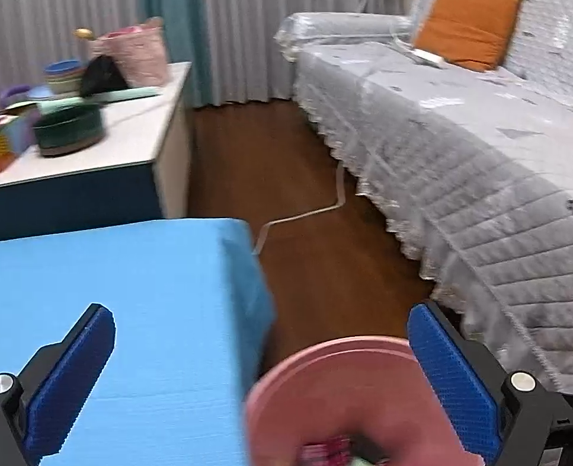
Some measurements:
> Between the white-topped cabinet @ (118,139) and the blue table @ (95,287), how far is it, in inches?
About 11.6 inches apart.
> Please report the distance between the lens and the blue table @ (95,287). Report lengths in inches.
About 16.1 inches.
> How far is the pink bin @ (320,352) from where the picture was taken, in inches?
Its depth is about 15.0 inches.
